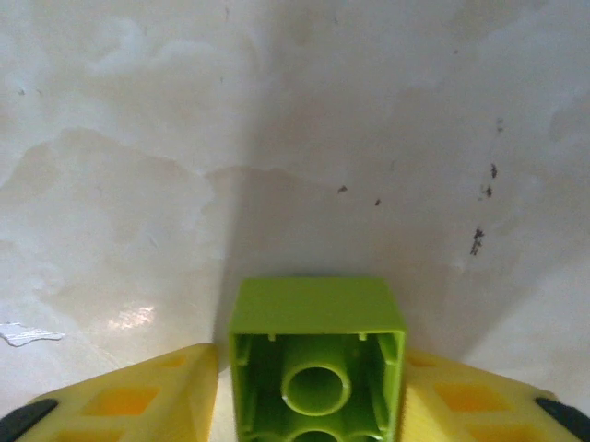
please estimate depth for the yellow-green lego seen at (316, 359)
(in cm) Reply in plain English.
That's 7.1cm.
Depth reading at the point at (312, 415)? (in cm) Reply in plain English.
The point at (312, 415) sits about 7.3cm away.
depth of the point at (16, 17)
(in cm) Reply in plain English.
Depth: 6.7cm.
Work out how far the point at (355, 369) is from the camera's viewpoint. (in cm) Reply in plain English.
8.3cm from the camera.
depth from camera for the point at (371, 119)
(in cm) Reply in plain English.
It's roughly 7.4cm from the lens.
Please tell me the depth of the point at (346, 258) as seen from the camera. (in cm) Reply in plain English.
Somewhere near 8.4cm.
